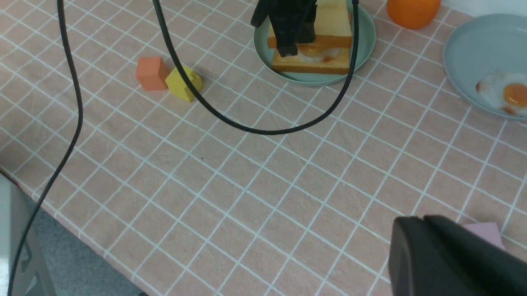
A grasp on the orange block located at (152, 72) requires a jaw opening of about 1.9 in.
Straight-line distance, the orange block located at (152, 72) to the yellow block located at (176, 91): 1.7 in.
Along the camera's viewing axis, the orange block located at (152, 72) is 21.5 in out.
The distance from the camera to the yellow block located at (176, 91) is 21.8 in.
